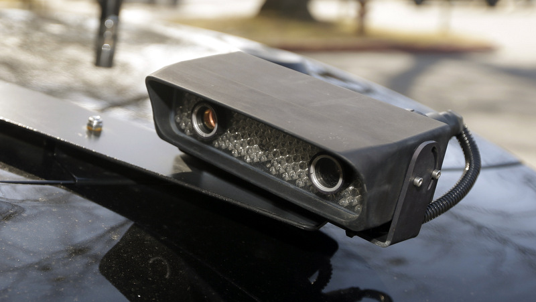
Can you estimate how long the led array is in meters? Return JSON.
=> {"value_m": 0.134}
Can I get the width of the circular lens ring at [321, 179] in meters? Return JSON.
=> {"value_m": 0.024}
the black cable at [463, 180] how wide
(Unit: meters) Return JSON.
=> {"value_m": 0.010}
